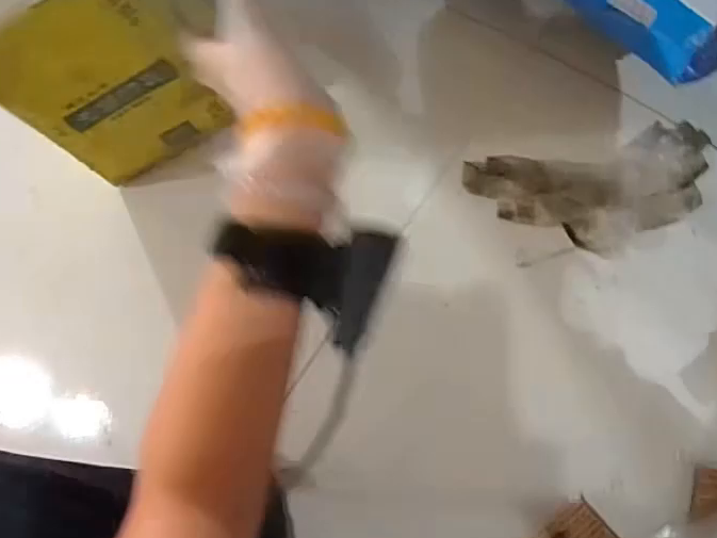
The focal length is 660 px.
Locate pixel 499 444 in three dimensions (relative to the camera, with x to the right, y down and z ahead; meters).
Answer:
(0.138, 0.171, 0.612)

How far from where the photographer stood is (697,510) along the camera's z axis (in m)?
0.515

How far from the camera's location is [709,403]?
0.544 meters

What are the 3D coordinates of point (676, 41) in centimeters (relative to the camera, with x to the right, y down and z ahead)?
(23.0, -17.2, 41.9)

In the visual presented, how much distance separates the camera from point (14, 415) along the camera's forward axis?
766mm

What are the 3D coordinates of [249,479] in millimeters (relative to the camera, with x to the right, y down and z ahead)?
(-57, 108, 322)

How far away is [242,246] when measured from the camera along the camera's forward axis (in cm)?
34.0

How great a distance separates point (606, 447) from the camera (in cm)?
57.9

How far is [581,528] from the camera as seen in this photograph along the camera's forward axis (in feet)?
1.787

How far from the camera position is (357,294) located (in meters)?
0.365

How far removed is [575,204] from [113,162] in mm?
533

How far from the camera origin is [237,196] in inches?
13.57

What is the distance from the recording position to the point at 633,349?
58.4 cm
